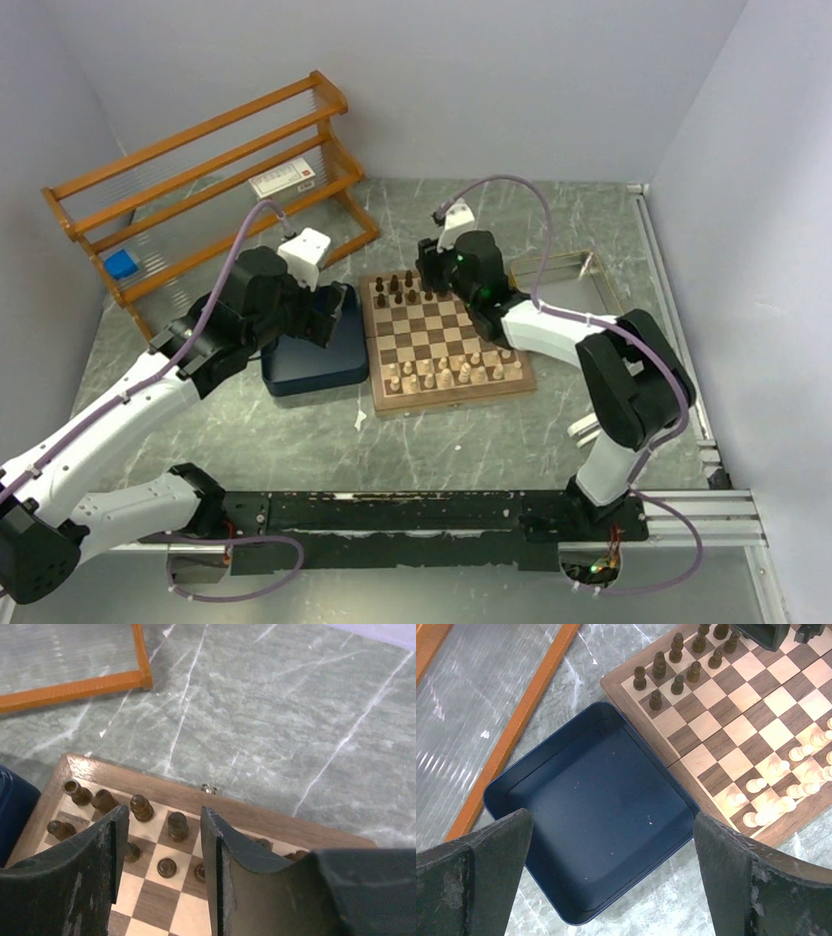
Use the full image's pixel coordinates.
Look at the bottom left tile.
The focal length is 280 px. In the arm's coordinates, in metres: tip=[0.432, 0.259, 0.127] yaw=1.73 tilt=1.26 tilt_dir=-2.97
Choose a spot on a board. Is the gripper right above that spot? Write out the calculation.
Board: at (155, 782)
Where the gripper would land: (173, 843)
Error right in the image ≈ -0.017 m
Error up in the image ≈ 0.054 m
Image right, in the arm's axes = (cos(yaw), sin(yaw)) = (cos(1.73), sin(1.73)) = (-0.159, 0.987)
Image up, in the arm's axes = (-sin(yaw), cos(yaw)) = (-0.987, -0.159)
Move = error right × image right + error up × image up = -0.017 × (-0.159, 0.987) + 0.054 × (-0.987, -0.159) = (-0.051, -0.025) m
New position = tip + move = (0.432, 0.259) + (-0.051, -0.025) = (0.381, 0.234) m
Length of the move = √((-0.051)² + (-0.025)²) = 0.057 m
Lined up (within 0.02 m)? 0.057 ≥ 0.02, so no
